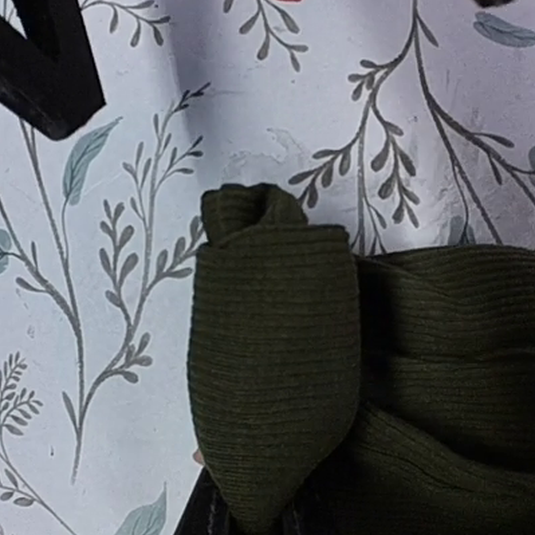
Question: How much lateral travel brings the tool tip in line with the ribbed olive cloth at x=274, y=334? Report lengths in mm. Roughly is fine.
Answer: Right: 2 millimeters.

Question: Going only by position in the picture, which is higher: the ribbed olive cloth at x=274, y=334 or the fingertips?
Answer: The ribbed olive cloth at x=274, y=334.

